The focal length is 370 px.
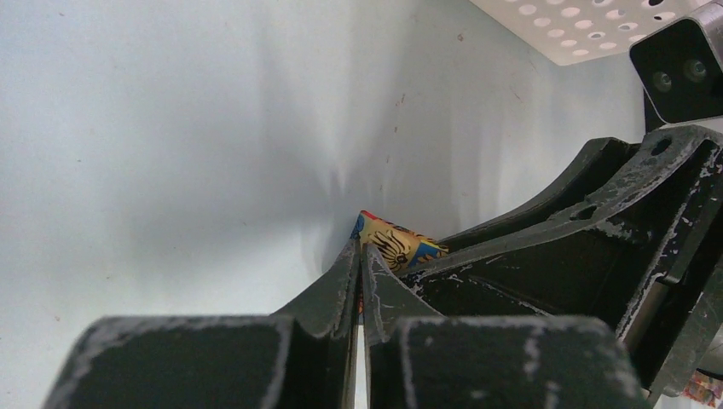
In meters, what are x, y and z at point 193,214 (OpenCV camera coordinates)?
(-0.061, 0.003, 0.131)

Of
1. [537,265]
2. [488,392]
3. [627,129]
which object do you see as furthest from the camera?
[627,129]

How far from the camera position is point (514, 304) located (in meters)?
0.14

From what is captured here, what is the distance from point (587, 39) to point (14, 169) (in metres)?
0.27

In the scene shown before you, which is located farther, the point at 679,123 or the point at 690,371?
the point at 679,123

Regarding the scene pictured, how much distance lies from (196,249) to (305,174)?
0.05m

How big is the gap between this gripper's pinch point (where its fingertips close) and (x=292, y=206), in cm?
3.2

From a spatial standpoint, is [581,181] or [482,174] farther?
[482,174]

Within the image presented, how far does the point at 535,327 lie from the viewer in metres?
0.03

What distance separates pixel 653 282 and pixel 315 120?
136 mm

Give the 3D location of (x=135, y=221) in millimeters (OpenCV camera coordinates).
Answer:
(-76, 5, 120)

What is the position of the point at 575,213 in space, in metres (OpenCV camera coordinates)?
(0.078, 0.003, 0.134)

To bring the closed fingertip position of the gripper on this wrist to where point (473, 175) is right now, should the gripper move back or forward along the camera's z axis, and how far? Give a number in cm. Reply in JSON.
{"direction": "forward", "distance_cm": 6.5}

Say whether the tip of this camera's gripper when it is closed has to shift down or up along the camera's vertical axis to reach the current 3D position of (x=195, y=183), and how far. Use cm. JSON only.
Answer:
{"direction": "up", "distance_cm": 2.5}

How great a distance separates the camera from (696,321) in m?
0.12

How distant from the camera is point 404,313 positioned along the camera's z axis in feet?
0.26

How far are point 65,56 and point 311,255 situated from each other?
0.11 metres

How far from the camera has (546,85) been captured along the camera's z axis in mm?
254

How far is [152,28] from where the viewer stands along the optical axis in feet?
0.40

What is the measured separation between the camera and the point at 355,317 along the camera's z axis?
0.08 metres

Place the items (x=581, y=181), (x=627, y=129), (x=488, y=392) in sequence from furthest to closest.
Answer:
(x=627, y=129)
(x=581, y=181)
(x=488, y=392)

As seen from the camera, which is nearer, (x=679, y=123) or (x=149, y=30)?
(x=149, y=30)

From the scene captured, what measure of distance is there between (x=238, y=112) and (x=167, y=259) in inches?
2.31

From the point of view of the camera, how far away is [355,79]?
0.545 ft

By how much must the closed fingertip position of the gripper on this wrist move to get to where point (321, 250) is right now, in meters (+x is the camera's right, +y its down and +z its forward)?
(-0.016, 0.002, 0.011)

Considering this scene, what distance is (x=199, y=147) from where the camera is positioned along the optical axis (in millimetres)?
131

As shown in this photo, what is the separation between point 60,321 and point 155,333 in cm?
11.0
